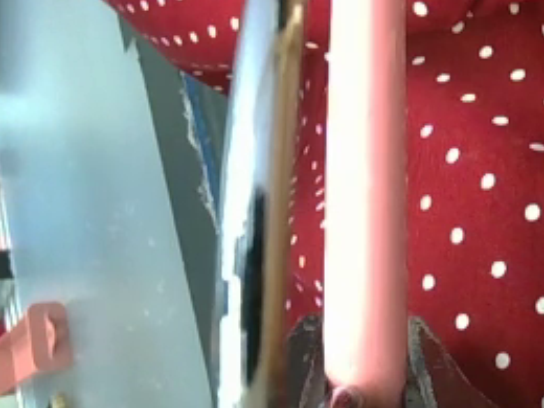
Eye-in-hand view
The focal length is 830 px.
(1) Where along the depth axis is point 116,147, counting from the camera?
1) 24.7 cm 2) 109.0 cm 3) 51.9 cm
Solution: 3)
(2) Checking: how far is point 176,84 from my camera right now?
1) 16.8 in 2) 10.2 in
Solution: 1)
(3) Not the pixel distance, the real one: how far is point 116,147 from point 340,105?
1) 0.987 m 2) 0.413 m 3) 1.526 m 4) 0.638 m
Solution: 2)
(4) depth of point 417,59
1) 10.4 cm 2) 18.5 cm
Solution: 2)
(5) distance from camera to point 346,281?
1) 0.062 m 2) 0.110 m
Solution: 2)
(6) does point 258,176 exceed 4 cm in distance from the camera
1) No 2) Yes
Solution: 2)
